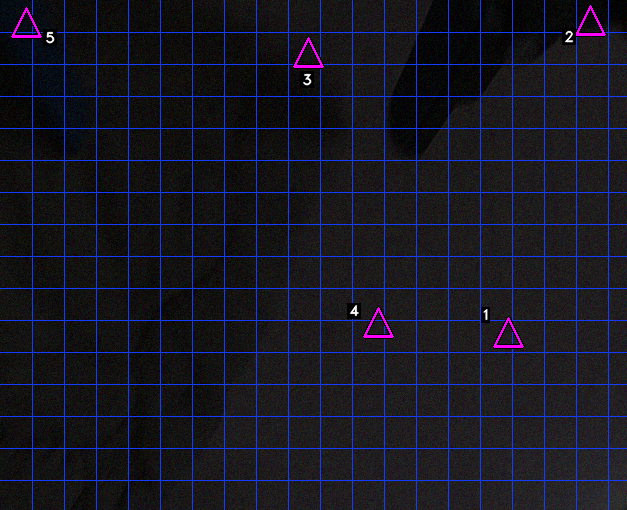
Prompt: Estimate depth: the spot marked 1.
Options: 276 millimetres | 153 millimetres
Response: 276 millimetres

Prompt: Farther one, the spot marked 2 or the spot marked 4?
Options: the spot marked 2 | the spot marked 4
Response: the spot marked 4

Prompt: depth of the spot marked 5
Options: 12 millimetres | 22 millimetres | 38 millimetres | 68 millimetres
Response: 68 millimetres

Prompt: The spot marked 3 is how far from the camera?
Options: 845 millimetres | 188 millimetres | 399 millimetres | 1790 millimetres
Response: 188 millimetres

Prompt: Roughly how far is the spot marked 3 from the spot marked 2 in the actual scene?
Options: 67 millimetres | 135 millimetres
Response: 135 millimetres

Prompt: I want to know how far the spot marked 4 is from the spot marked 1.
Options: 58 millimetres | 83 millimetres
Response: 83 millimetres

